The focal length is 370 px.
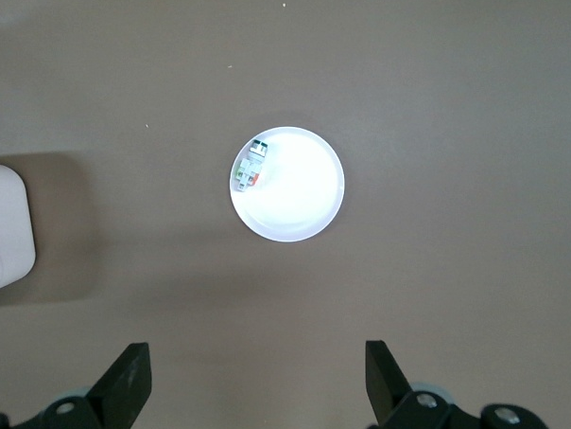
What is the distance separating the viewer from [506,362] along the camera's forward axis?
626 mm

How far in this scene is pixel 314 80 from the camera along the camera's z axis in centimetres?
58.9

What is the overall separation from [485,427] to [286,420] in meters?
0.634

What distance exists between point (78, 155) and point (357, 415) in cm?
65.7

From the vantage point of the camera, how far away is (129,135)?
604 mm

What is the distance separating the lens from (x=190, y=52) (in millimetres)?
589

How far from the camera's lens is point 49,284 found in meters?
0.631

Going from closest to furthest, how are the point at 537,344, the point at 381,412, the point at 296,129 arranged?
the point at 381,412, the point at 296,129, the point at 537,344

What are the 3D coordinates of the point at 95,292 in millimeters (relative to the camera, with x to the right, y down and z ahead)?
(-331, 135, 631)

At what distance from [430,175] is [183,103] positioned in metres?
0.420

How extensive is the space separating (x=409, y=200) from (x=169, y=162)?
1.320ft

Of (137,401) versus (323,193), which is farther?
(323,193)

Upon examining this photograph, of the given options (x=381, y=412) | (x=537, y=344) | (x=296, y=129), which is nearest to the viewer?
(x=381, y=412)

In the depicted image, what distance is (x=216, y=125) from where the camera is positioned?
1.966ft

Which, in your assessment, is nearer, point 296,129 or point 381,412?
point 381,412

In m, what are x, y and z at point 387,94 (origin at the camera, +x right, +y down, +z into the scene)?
(0.163, -0.193, 0.588)

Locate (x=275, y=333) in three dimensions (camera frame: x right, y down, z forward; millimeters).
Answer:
(-17, 206, 630)

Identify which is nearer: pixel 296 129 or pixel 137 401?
pixel 137 401

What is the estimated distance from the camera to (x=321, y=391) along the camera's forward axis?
2.095ft

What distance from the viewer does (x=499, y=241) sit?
23.86 inches

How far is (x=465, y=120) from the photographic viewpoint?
0.589 metres

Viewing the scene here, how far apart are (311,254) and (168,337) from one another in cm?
29.0

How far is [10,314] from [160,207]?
1.103ft
